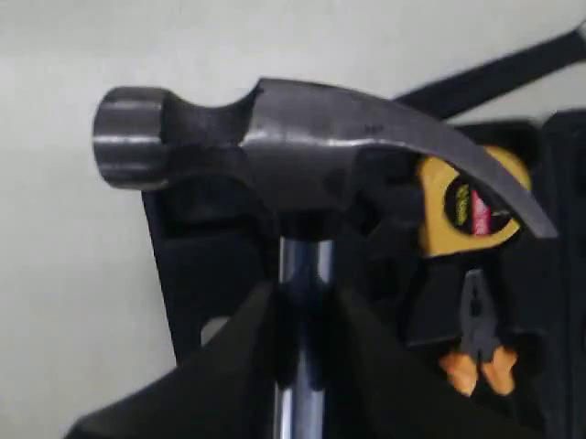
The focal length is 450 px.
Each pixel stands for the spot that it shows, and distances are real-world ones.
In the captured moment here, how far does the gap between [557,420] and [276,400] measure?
250 mm

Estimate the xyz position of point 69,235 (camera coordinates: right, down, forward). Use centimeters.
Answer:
(-12.1, 1.8, 24.8)

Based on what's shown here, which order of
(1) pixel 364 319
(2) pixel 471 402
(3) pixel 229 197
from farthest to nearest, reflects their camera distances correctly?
(3) pixel 229 197 > (1) pixel 364 319 > (2) pixel 471 402

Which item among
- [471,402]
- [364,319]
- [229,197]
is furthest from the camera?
[229,197]

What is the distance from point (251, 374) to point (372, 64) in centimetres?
21.9

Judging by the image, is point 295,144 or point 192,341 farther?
point 192,341

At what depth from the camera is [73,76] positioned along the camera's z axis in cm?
23.7

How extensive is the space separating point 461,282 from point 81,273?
212 mm

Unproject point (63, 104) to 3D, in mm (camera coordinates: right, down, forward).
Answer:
(-119, -51, 238)

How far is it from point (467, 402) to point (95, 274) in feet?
0.758

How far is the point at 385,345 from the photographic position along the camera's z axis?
0.085m

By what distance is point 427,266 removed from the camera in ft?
0.831

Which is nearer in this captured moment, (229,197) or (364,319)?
(364,319)

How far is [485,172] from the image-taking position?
4.00 inches

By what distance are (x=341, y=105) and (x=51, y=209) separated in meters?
0.209

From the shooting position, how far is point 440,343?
0.267m

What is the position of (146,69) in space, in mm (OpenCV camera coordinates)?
(-78, -70, 242)

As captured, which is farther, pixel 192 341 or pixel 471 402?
pixel 192 341

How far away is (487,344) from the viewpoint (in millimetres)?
270

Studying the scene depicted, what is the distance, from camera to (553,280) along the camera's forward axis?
0.855 feet

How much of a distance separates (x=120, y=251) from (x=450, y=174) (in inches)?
7.25

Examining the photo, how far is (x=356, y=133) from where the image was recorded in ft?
0.288

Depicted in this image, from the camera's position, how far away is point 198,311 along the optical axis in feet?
0.775
